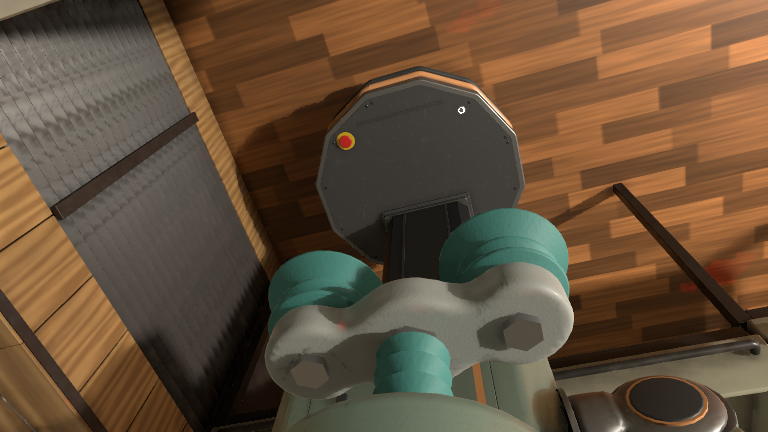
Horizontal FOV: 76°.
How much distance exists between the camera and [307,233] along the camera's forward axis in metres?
1.720

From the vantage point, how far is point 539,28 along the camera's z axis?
1384mm

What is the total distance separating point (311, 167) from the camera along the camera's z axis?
63.31 inches

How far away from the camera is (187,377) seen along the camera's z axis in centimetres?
113.6

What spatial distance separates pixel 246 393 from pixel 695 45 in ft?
5.152

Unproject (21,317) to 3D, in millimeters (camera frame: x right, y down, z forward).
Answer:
(-539, 151, 737)

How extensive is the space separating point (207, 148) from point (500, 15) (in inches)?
36.14

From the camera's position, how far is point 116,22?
117.3cm

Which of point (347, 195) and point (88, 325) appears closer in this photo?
point (88, 325)

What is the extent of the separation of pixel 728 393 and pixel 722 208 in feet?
3.174

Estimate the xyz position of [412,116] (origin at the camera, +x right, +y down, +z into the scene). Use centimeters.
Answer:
(7.2, -25.2, 125.7)

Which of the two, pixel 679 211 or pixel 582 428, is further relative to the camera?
pixel 679 211

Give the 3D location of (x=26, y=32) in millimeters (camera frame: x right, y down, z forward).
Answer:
(-653, -335, 906)

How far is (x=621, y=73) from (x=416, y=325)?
5.071ft

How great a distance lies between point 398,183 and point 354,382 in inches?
48.58

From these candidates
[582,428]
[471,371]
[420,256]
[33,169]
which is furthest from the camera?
[420,256]

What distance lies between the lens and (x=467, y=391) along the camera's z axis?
500 millimetres

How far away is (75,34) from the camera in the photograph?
1.030 metres

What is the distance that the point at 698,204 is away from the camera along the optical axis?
159.8cm

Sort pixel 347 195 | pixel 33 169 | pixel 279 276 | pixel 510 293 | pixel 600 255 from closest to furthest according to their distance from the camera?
pixel 510 293 < pixel 279 276 < pixel 33 169 < pixel 347 195 < pixel 600 255

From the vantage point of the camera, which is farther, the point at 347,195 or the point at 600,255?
the point at 600,255

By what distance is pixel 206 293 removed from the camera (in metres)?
1.279

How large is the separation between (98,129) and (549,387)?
0.985 metres
